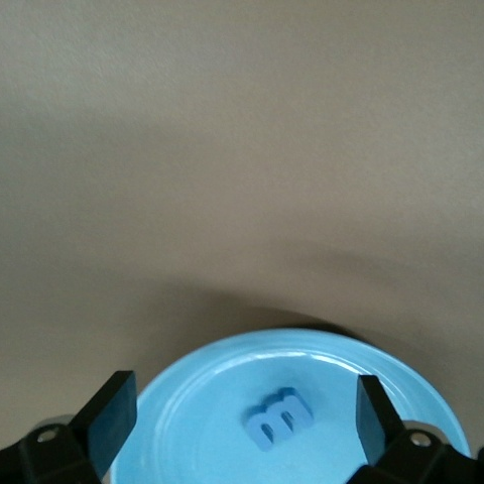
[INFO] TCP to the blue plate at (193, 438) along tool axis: 5.8 cm.
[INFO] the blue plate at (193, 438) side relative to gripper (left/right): Left.
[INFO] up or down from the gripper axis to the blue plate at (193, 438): Down.
